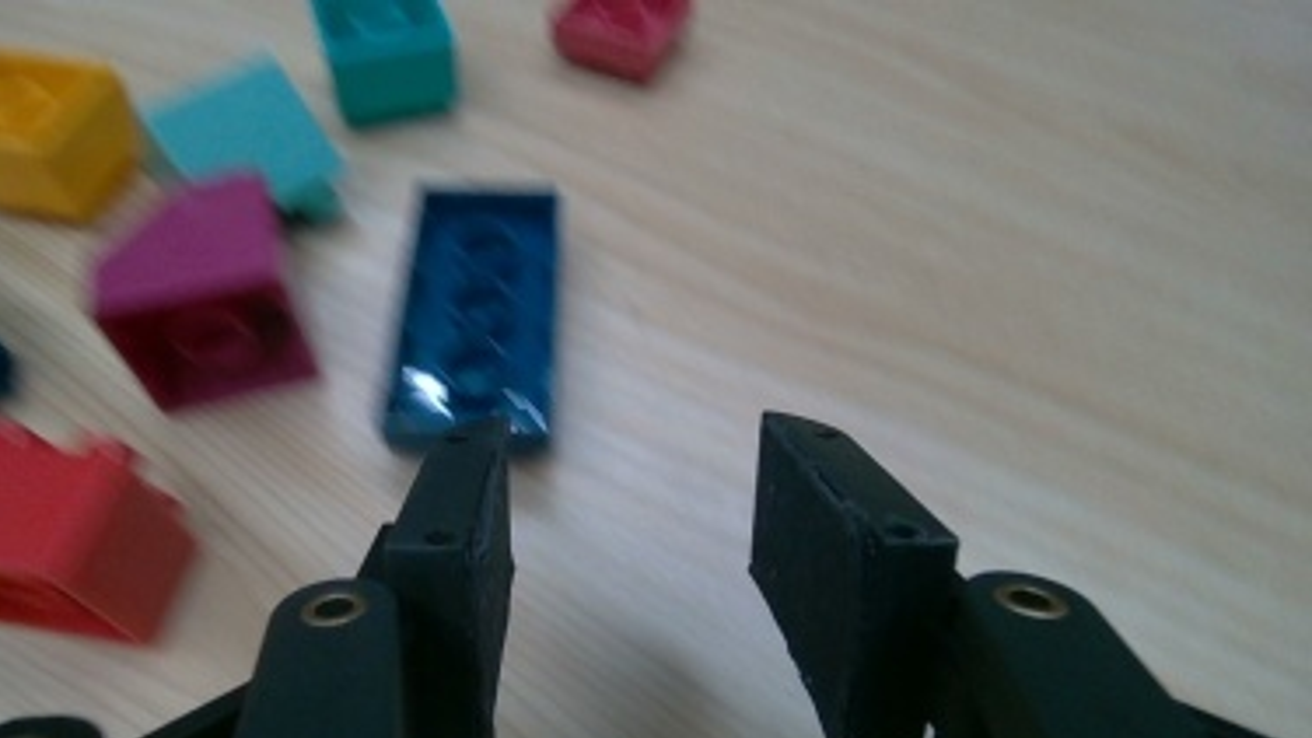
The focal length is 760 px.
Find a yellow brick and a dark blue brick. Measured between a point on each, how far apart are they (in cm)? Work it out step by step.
Yellow brick: pixel (26, 131), depth ≈ 16.1 cm
Dark blue brick: pixel (474, 313), depth ≈ 15.5 cm
Difference in the image plane ≈ 10.4 cm
Depth difference = 16.1 - 15.5 = 0.6 cm
Total distance = √(difference in the image plane² + depth difference²) = √(10.4² + 0.6²) = 10.4 cm
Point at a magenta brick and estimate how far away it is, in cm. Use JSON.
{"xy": [204, 288], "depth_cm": 12.5}
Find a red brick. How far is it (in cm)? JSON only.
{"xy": [15, 526], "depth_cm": 10.2}
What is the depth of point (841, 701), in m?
0.07
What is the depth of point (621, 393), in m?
0.15
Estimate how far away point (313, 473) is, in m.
0.14
